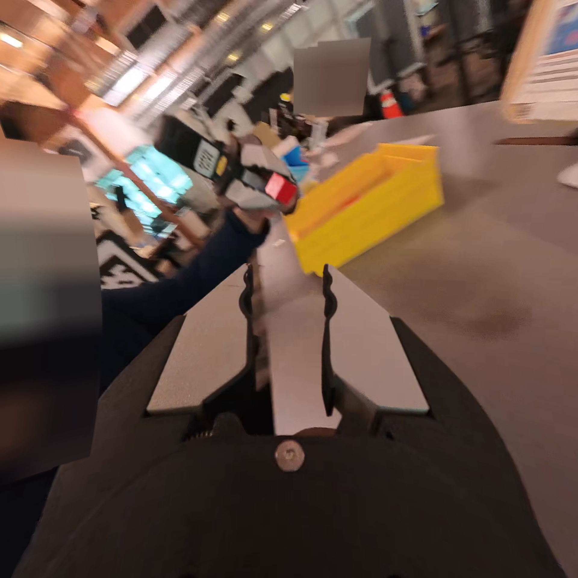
Say which is more distant from the camera: the yellow box at (369, 206) or the surface at (551, 434). Reply in plain English.
Answer: Comparing the yellow box at (369, 206) with the surface at (551, 434), the object at greater depth is the yellow box at (369, 206).
Using depth, how far is the dark sleeve at (187, 281) from the yellow box at (369, 206)? Reply in plain English.
Answer: distance from the dark sleeve at (187, 281) to the yellow box at (369, 206) is roughly 38.7 cm
I'd like the distance from the camera to the surface at (477, 259). Reply in plain English.
Answer: The z-distance from the camera to the surface at (477, 259) is 32.2 cm.
does the dark sleeve at (187, 281) sit closer to the lens than the surface at (104, 200) does
Answer: yep
How far do you reckon the surface at (445, 112) is from the surface at (299, 328)? Reply in plain English.
Answer: A string stretched from the surface at (445, 112) to the surface at (299, 328) would measure 85.5 cm.
